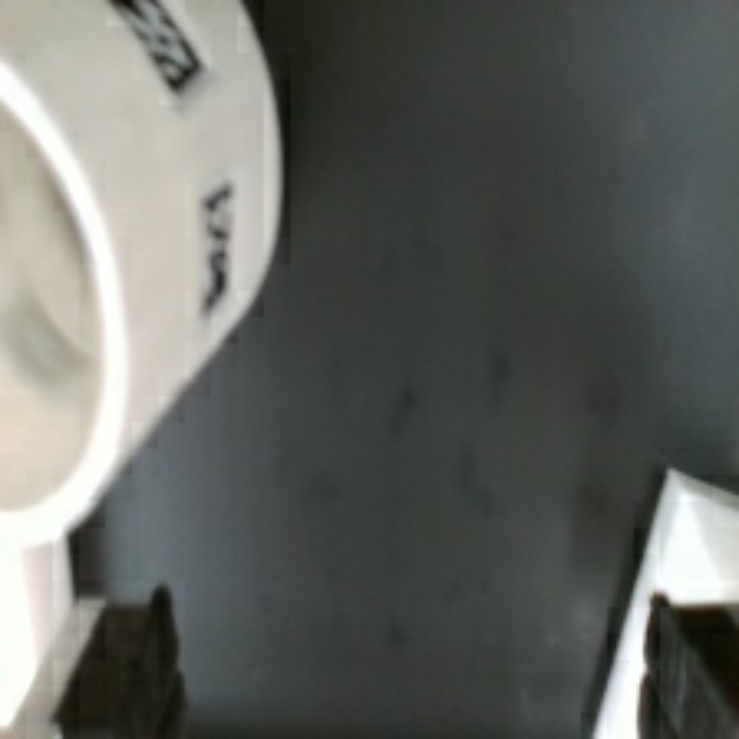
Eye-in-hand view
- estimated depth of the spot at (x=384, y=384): 21.6 centimetres.
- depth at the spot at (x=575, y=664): 24.4 centimetres.
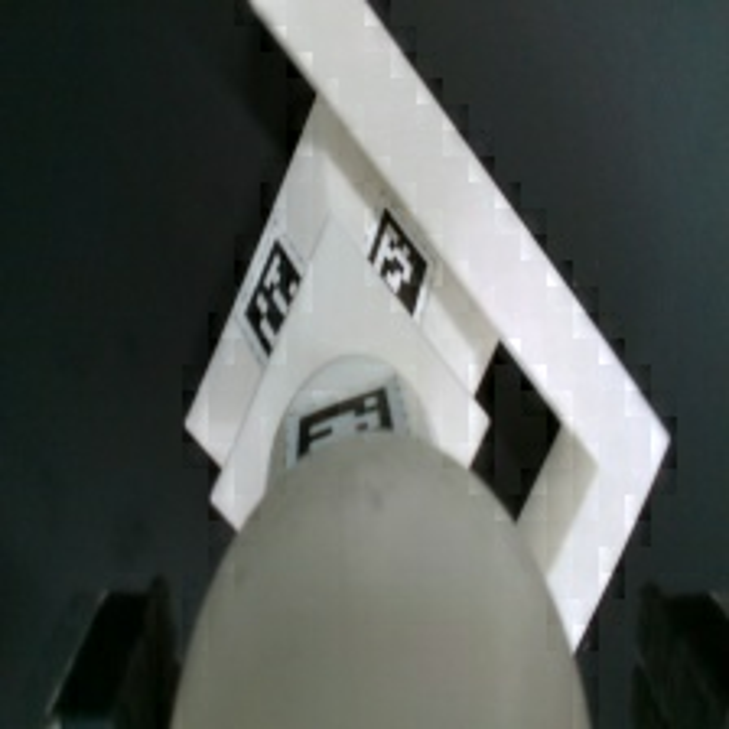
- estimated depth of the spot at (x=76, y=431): 19.6 centimetres.
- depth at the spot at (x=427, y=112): 16.3 centimetres.
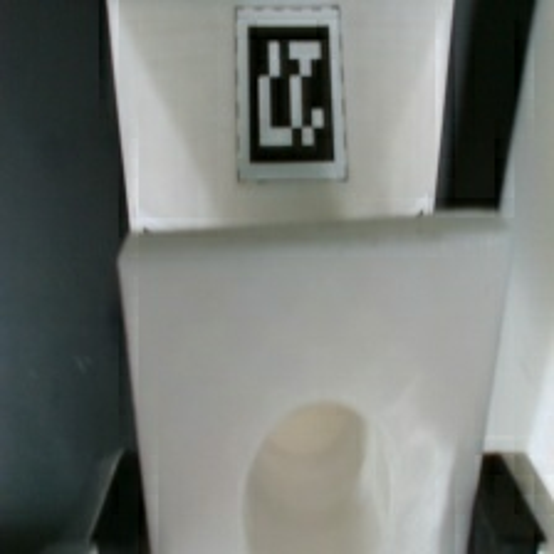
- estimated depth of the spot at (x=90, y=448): 13.4 centimetres.
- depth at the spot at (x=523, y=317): 11.6 centimetres.
